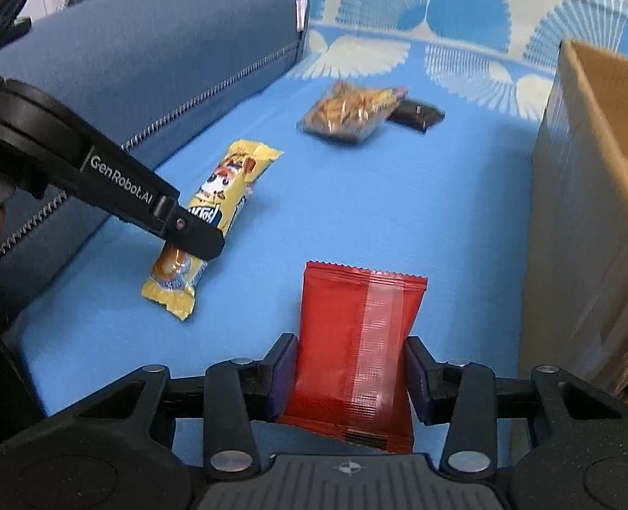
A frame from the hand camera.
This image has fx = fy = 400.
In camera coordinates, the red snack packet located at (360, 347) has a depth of 14.2 cm.
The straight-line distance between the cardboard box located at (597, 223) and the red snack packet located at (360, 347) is 10.2 cm.
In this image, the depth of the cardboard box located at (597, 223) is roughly 12.4 cm.
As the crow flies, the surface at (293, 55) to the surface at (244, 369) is 57.8 cm.
